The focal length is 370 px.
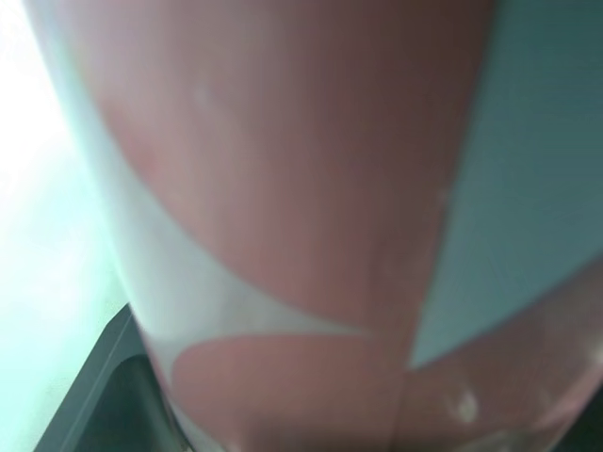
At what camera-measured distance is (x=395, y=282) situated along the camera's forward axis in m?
0.085

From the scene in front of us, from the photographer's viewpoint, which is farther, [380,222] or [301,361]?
[380,222]

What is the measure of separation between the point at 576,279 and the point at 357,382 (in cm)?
9.1

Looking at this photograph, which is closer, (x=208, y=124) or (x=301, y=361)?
(x=301, y=361)

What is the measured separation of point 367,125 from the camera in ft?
0.418

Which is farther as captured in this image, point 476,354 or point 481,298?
point 481,298

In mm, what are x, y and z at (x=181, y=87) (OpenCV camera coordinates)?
(-45, -52, 140)

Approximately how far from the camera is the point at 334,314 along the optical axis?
6.6 cm

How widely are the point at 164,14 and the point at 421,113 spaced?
99 mm

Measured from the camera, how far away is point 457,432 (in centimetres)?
9.1

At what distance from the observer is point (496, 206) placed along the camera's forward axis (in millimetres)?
129

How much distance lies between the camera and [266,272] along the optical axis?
81 millimetres

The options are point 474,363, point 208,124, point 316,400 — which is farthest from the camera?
point 208,124

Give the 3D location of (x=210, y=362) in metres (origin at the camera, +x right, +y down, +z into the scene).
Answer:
(-0.025, 0.037, 0.101)

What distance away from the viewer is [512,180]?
0.127 m

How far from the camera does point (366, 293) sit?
0.071 meters

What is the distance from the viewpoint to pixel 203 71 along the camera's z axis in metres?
0.136

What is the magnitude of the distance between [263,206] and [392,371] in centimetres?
7.8

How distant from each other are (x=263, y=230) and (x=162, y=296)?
4.3 cm

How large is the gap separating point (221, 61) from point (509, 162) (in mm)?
107

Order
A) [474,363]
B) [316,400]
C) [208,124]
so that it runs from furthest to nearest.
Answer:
[208,124], [316,400], [474,363]

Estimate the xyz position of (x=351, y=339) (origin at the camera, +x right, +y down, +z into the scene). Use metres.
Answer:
(0.008, 0.019, 0.062)

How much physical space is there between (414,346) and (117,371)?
2.20 inches
